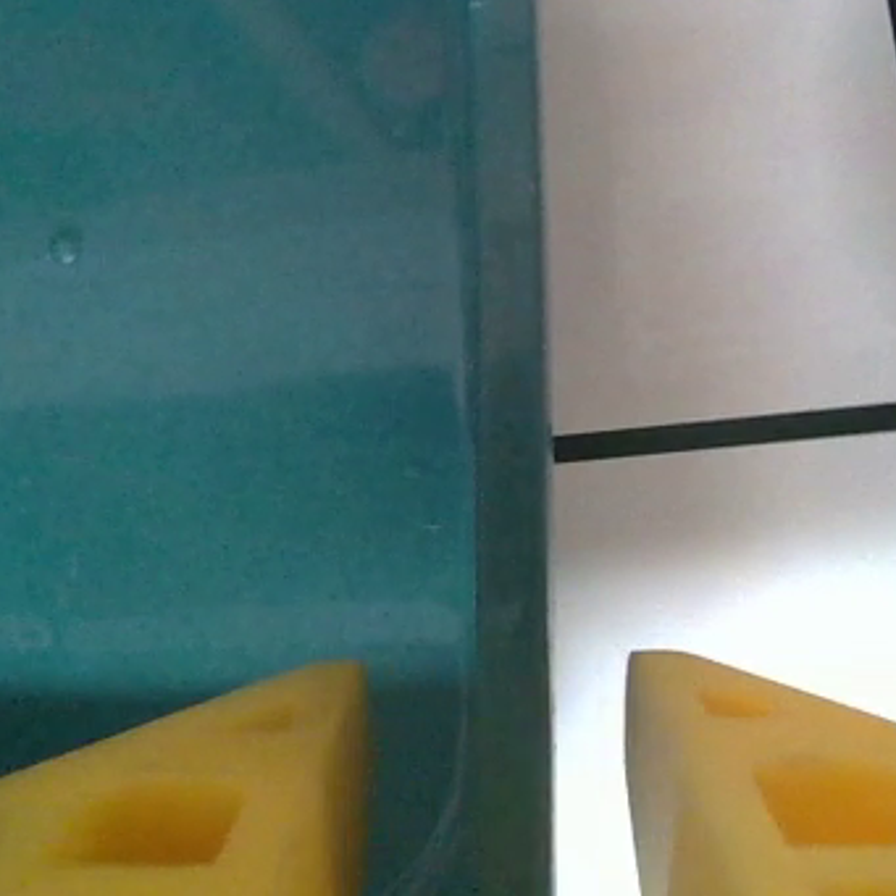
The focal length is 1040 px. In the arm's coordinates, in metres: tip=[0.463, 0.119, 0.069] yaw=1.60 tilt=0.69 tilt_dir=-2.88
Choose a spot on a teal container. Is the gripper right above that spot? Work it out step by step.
Teal container: at (90, 292)
Where the gripper would land: (566, 650)
Offset right in the image ~ -0.072 m
Offset up in the image ~ 0.054 m
Image right, in the arm's axes = (cos(yaw), sin(yaw)) = (cos(1.60), sin(1.60)) = (-0.029, 1.000)
Image up, in the arm's axes = (-sin(yaw), cos(yaw)) = (-1.000, -0.029)
Move = offset right * image right + offset up * image up = -0.072 * (-0.029, 1.000) + 0.054 * (-1.000, -0.029) = (-0.052, -0.074) m
Target = tip + move = (0.463, 0.119) + (-0.052, -0.074) = (0.411, 0.045) m
Length of the move = sqrt((-0.052)**2 + (-0.074)**2) = 0.090 m
Lined up (within 0.02 m)? 0.090 >= 0.02, so no
